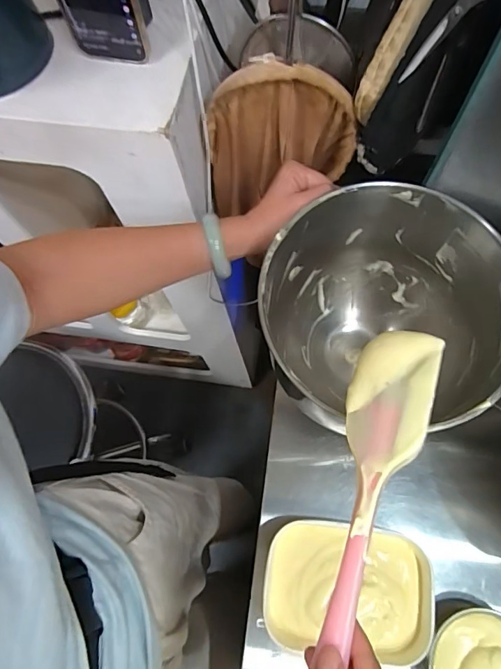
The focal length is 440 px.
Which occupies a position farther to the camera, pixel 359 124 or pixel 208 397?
pixel 208 397

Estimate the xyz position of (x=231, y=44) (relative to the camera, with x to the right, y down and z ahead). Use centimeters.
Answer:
(-2.5, -40.5, 61.9)

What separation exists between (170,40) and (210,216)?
222 millimetres

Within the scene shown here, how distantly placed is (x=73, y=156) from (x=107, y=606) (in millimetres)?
440

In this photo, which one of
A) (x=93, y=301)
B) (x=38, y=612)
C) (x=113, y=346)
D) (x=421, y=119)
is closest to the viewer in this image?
(x=38, y=612)

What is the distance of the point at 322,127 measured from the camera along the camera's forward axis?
0.517 metres

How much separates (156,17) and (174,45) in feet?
0.164

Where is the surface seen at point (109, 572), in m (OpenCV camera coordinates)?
(-0.112, 0.193, 0.365)

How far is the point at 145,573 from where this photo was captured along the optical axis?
0.401 metres

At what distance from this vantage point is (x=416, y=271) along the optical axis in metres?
0.505

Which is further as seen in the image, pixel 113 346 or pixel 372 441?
pixel 113 346

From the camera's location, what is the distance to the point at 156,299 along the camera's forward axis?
40.24 inches

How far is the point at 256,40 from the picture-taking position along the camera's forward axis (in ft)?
1.629

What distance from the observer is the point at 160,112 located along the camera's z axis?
448mm

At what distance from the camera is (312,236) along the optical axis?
451mm

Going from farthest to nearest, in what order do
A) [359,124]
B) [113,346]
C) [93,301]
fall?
1. [113,346]
2. [359,124]
3. [93,301]

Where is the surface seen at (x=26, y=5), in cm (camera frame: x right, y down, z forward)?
(-23.3, -34.5, 48.3)

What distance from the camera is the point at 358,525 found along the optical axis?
10.01 inches

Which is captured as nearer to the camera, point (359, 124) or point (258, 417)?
point (359, 124)

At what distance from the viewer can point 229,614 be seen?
931 millimetres

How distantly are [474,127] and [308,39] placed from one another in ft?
0.680

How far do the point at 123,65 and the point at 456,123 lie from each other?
0.357 meters

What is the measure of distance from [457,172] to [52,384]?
790mm
